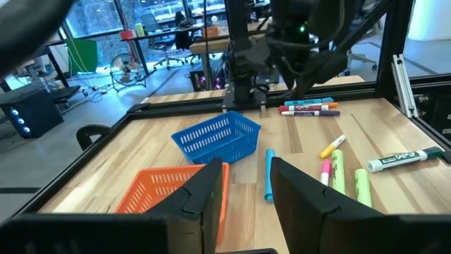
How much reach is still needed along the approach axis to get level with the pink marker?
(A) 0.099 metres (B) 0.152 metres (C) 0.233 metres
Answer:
(C)
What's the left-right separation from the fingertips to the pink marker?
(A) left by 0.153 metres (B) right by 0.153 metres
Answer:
(B)
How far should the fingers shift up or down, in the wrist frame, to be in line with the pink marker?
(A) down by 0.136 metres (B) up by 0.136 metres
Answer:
(A)
